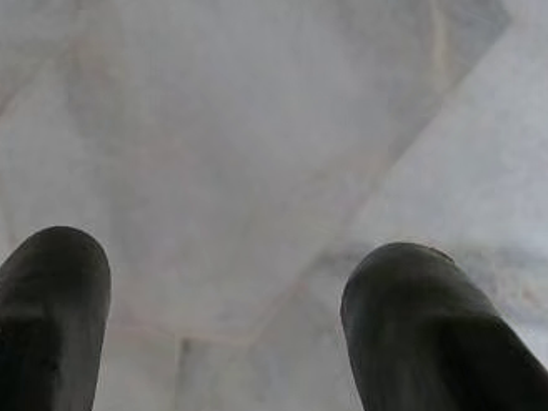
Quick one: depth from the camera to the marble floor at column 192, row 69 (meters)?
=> 0.677 m.
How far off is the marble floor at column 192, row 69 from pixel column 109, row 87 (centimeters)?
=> 8.4 cm.
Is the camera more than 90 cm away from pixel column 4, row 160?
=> No.
